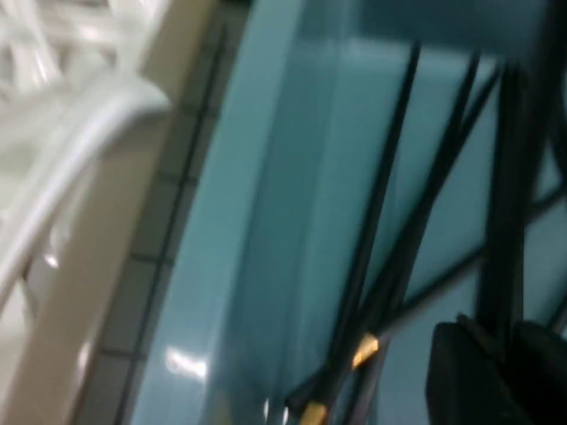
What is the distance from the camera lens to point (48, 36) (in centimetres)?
22.0

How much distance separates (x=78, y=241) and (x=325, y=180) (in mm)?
136

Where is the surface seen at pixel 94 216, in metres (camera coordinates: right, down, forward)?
(-0.050, 0.001, 0.142)

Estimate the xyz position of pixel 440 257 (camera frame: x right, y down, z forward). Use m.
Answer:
(0.069, 0.020, 0.233)

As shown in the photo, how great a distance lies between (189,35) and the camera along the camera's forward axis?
178 mm

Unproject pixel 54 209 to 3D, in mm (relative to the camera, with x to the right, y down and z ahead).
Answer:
(-67, -1, 158)

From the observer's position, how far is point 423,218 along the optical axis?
0.24 meters

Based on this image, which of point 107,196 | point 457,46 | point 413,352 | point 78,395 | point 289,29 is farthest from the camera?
point 457,46

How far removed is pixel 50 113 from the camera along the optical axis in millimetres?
192

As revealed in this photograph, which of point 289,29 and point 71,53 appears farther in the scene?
point 71,53

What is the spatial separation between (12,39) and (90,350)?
150mm

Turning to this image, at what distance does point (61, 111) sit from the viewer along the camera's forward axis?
0.630 feet

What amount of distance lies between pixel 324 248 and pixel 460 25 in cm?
13.6

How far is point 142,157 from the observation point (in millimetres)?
152

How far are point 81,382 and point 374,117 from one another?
0.642ft

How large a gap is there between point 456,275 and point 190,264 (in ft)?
0.44

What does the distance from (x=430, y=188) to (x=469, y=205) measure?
0.02 metres

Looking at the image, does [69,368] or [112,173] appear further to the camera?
[112,173]

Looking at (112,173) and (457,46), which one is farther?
(457,46)

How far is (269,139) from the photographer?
15.7 centimetres

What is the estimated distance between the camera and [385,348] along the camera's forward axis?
0.21 m

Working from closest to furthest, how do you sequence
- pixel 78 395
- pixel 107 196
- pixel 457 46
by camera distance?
pixel 78 395
pixel 107 196
pixel 457 46

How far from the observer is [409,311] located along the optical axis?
21.7cm
